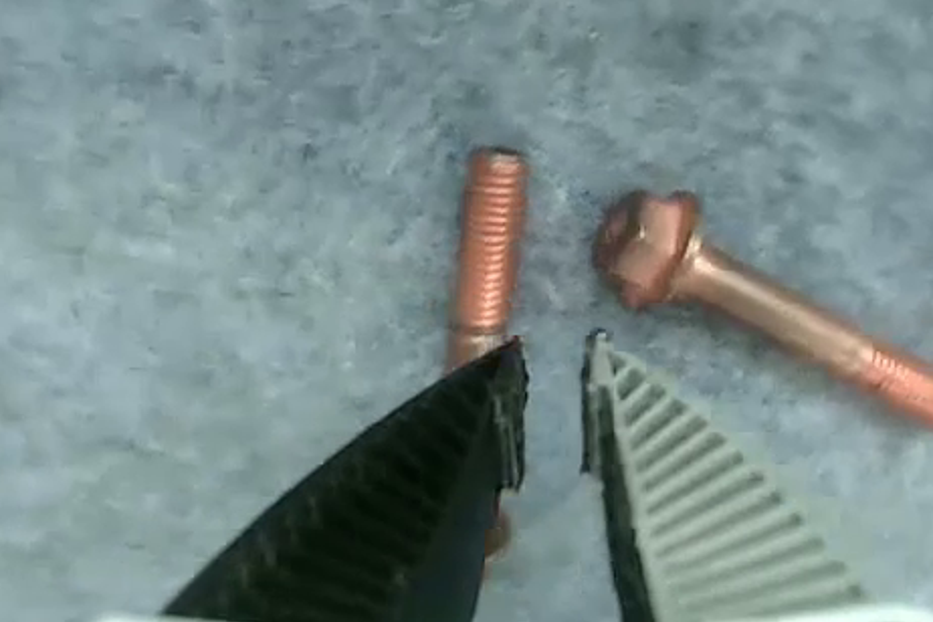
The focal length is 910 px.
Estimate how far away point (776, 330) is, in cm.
15.3
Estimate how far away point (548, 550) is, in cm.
17.3
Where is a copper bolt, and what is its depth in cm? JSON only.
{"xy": [493, 219], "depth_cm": 14.9}
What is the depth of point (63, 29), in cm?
14.3
